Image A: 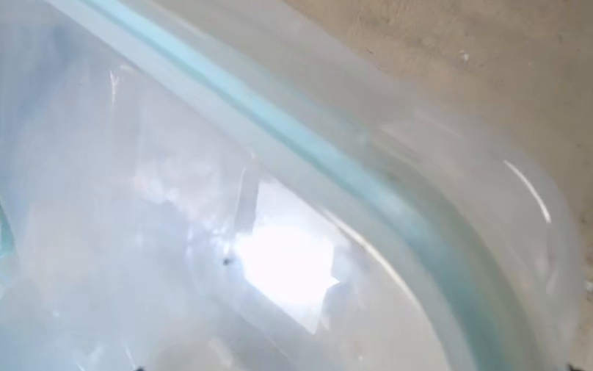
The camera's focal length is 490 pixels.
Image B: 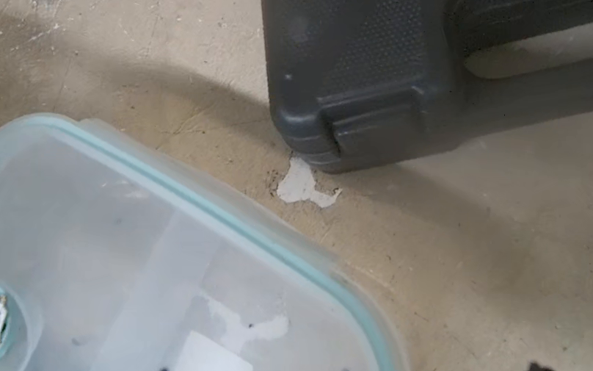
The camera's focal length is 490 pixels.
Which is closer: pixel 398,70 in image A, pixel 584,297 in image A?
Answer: Pixel 584,297 in image A.
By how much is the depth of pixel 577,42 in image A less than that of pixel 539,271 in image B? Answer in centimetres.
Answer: 7.9 cm.
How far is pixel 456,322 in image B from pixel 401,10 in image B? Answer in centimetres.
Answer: 11.9 cm.
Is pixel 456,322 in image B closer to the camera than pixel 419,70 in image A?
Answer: No.
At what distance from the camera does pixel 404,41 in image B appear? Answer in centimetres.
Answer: 16.6 cm.
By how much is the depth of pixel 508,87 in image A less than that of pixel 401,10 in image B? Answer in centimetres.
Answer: 3.8 cm.
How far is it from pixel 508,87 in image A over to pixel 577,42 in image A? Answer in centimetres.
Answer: 2.0 cm.
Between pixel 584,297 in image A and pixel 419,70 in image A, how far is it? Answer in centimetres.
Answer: 7.4 cm.
